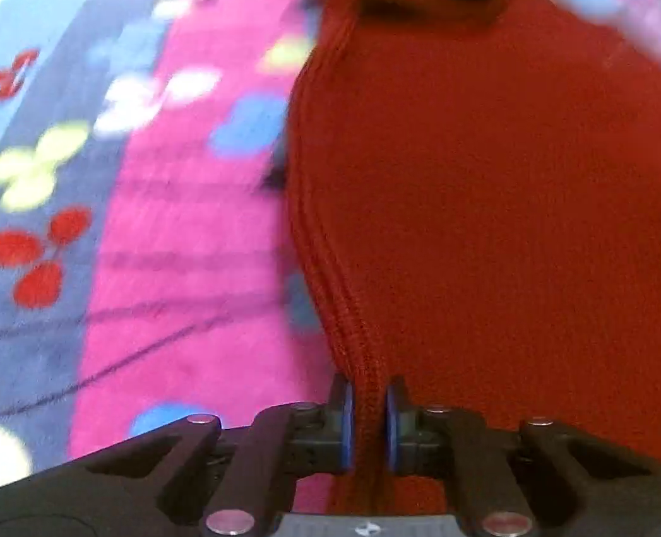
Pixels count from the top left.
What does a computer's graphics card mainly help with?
Rendering images and video
What's the camera depth reading for the fleece blanket seen at 38,177? Use inches. Digits only.
9.1
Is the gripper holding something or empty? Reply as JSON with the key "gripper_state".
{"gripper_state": "holding something"}
Say how far the fleece blanket seen at 38,177 is from the surface at 57,419. Use inches. Digits only.
5.6
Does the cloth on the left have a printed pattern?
Yes, it has a printed pattern.
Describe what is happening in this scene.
A dark two-fingered gripper is at the ribbed edge of a red knitted piece of fabric. Beneath it is a colorful cloth with pink and blue-gray areas, decorated with clusters of rounded petal shapes. Parts of the picture are blurry.
